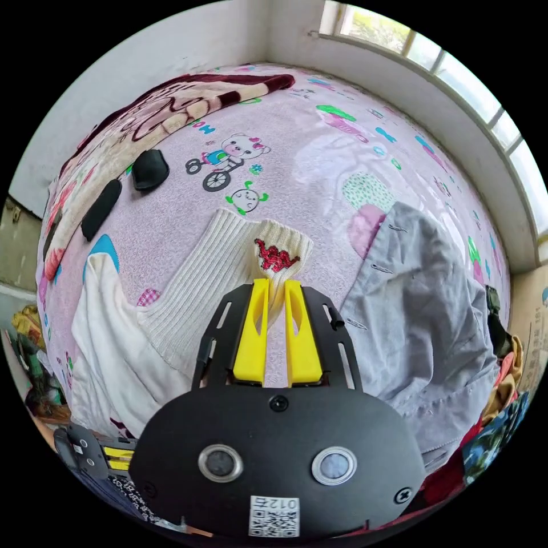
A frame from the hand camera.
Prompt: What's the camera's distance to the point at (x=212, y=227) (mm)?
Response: 256 mm.

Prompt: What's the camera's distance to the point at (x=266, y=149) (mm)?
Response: 310 mm.

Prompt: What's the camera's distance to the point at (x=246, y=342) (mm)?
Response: 72 mm.

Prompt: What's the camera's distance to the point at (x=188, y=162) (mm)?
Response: 291 mm.

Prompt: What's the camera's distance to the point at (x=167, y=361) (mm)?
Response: 199 mm.

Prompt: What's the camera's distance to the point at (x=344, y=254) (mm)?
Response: 267 mm.

